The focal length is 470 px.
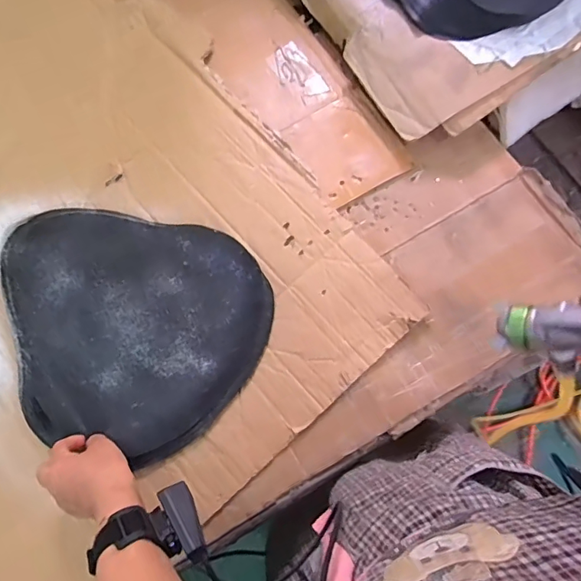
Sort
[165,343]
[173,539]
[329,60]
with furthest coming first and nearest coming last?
[329,60] → [165,343] → [173,539]

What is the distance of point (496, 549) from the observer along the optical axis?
10.88 inches

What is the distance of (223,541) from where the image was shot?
0.571 meters

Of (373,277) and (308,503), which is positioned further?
(308,503)

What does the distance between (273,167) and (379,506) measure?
466mm

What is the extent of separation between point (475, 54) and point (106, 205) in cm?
58.2

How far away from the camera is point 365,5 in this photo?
718 mm

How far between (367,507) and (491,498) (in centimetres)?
12.6

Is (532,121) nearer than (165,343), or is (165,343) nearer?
(165,343)

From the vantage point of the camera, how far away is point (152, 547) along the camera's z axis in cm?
40.7

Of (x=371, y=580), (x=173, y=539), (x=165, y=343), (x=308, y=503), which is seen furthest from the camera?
(x=308, y=503)

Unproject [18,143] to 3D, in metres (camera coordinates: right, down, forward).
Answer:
(-0.385, -0.209, 0.639)

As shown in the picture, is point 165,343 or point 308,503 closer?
point 165,343

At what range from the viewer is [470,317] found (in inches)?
25.87

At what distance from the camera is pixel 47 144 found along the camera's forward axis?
0.651m

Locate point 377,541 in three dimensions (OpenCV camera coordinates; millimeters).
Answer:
(74, 217, 408)

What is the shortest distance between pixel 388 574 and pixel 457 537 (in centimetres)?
5.1

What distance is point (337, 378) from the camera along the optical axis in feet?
2.027

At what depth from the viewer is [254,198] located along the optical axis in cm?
67.7

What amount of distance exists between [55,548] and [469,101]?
80.2 centimetres

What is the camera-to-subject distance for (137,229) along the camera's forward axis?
65.1 cm

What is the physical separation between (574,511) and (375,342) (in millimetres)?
344

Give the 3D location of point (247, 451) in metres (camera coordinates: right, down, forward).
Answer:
(-0.056, 0.205, 0.591)
